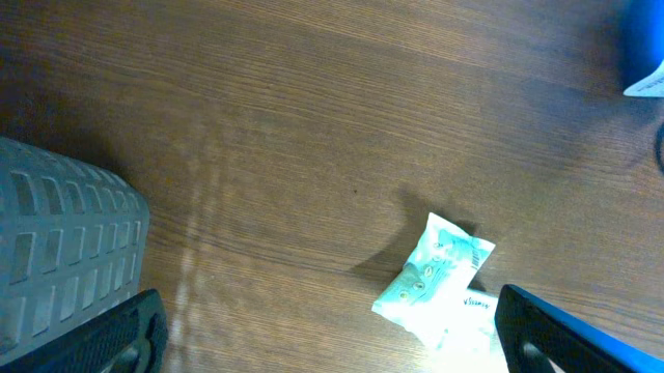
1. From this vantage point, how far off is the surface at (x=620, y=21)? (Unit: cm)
The depth is 41.0 centimetres.
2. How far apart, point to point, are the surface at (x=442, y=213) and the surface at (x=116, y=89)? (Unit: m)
It's about 0.391 metres.
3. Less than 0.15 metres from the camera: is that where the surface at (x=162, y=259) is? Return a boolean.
false
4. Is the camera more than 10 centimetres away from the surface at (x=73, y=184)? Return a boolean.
true
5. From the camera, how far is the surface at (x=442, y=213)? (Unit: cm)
38.3 centimetres or so.
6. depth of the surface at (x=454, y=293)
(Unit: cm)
The depth is 33.7 centimetres.
